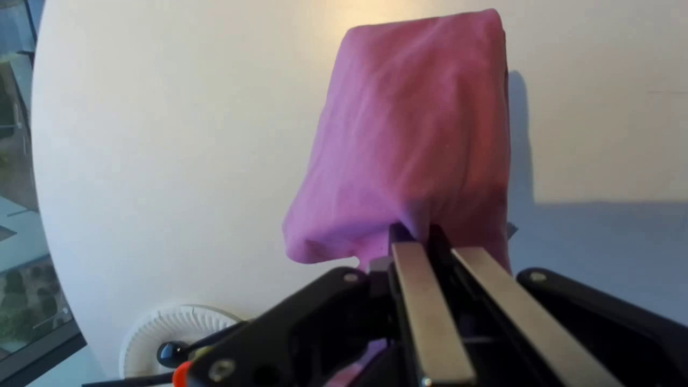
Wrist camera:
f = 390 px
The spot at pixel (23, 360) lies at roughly 144.5 centimeters from the camera.
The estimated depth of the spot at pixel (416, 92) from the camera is 16.4 centimeters.
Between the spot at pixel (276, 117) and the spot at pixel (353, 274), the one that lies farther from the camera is the spot at pixel (276, 117).
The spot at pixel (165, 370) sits 49.2 centimeters from the camera.
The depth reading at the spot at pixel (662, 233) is 31.0 centimeters.
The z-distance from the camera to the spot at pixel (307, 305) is 10.3 centimeters.
